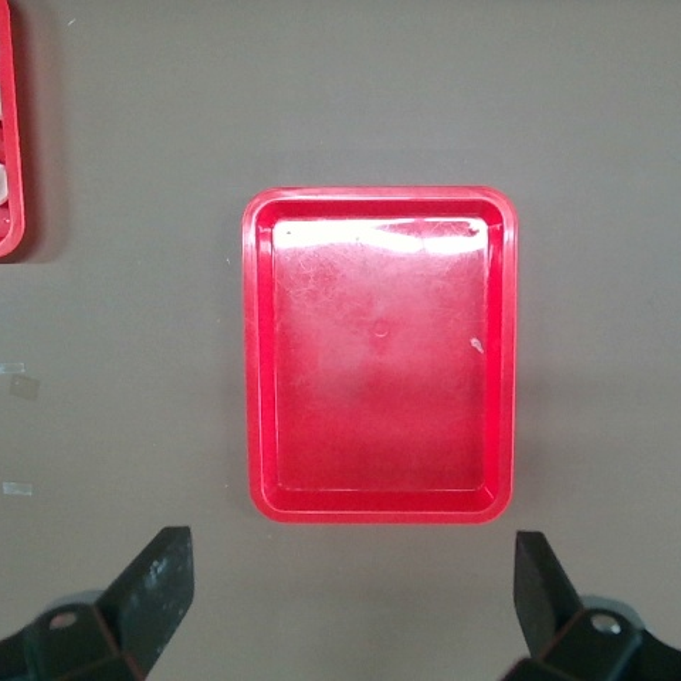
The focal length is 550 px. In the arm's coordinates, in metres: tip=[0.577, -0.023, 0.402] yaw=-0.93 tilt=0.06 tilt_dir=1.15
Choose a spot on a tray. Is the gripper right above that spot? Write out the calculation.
Tray: at (380, 297)
Going straight down, the gripper lands at: (391, 373)
Error right in the picture ≈ -0.010 m
Error up in the picture ≈ 0.079 m
Picture right, in the arm's axes = (cos(yaw), sin(yaw)) = (cos(-0.93), sin(-0.93)) = (0.598, -0.802)
Picture up, in the arm's axes = (-sin(yaw), cos(yaw)) = (0.802, 0.598)
Move = error right × picture right + error up × picture up = -0.010 × (0.598, -0.802) + 0.079 × (0.802, 0.598) = (0.057, 0.055) m
Goal = tip + move = (0.577, -0.023) + (0.057, 0.055) = (0.634, 0.032) m
Distance to move = √(0.057² + 0.055²) = 0.079 m
Lined up (within 0.02 m)? 0.079 ≥ 0.02, so no
